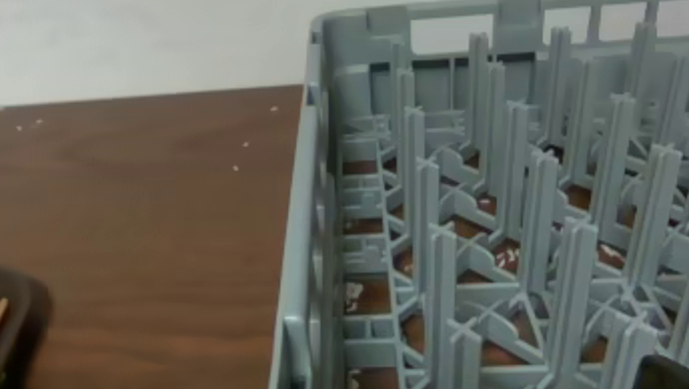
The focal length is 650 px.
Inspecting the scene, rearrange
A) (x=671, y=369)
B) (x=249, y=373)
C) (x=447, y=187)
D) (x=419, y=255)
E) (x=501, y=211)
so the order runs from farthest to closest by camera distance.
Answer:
1. (x=447, y=187)
2. (x=501, y=211)
3. (x=419, y=255)
4. (x=249, y=373)
5. (x=671, y=369)

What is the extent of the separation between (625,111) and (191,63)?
38.9 cm

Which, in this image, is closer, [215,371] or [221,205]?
[215,371]

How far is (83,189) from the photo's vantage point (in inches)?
18.65

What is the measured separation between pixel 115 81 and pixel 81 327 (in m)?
0.327

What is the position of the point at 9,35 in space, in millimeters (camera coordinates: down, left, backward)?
(-150, 316, -585)

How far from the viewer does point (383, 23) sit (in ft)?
1.568

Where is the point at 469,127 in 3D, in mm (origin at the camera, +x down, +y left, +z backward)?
(-48, -89, -474)

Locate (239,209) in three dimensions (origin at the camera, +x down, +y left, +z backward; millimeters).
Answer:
(10, 72, -439)

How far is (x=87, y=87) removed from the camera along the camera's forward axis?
614mm

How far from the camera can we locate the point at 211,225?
42.5cm

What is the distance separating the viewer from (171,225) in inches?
16.85

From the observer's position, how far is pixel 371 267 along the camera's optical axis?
36.4 cm

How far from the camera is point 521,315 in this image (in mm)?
327

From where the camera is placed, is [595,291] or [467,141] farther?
[467,141]

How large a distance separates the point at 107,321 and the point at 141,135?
23.2 cm

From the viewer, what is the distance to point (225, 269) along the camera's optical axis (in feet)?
1.263

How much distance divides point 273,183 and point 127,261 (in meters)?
0.118

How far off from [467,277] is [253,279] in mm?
121

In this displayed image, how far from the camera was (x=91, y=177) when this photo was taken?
491 mm

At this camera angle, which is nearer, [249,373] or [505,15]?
[249,373]

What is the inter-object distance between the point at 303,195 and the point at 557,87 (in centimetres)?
29.3

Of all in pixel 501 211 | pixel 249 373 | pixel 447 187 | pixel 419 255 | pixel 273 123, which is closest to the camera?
pixel 249 373
